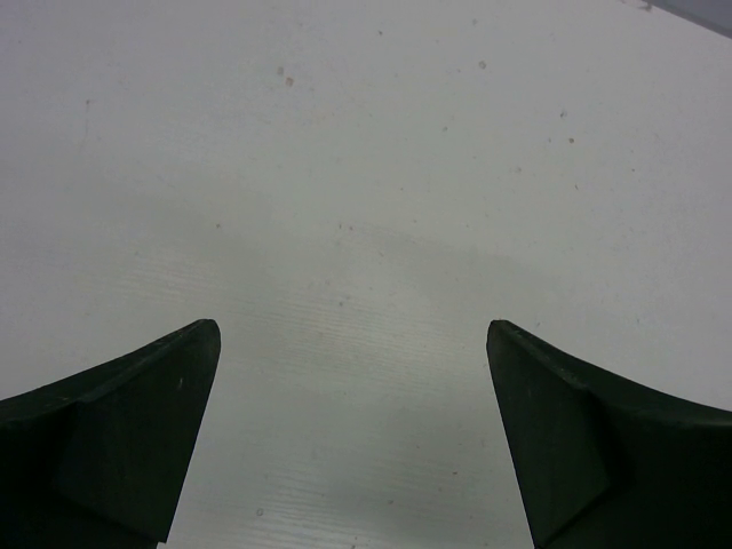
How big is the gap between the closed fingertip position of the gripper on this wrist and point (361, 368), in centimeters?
17.4

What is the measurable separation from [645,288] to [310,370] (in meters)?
0.313

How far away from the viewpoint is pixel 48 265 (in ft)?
0.920

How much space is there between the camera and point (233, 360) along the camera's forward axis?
29.6cm

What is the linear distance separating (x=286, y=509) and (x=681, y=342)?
1.208 ft

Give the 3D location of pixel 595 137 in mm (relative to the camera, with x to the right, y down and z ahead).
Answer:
(216, -136, 430)

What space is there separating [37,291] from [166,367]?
22.6 centimetres

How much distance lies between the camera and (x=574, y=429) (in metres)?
0.085

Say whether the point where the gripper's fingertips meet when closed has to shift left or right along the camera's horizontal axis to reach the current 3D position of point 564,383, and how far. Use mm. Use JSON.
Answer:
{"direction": "right", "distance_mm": 47}

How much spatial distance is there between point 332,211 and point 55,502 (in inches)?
11.02

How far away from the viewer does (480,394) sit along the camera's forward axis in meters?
0.337

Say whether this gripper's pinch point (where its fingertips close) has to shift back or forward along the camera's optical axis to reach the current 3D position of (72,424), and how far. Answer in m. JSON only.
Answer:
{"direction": "back", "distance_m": 0.069}

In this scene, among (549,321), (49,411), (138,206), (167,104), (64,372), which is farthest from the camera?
(549,321)

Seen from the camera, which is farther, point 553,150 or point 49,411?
point 553,150

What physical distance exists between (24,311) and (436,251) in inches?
11.06

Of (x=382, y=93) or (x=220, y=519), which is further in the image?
(x=382, y=93)

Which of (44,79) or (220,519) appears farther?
(44,79)

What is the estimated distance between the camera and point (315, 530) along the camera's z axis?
0.285 m

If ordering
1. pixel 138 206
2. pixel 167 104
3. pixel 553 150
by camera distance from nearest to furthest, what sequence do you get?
pixel 138 206 < pixel 167 104 < pixel 553 150

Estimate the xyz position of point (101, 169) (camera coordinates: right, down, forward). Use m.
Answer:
(-0.186, -0.074, 0.302)

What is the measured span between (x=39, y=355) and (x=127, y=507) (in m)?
0.228

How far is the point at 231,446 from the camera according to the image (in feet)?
0.932

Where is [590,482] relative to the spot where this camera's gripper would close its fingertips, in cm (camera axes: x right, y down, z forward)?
(4.7, 1.2, -6.9)

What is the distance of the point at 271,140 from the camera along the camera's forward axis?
34.0 centimetres

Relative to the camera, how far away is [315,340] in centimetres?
31.3

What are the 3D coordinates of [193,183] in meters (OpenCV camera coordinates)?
(-0.128, -0.067, 0.317)

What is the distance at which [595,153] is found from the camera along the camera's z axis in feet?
1.393
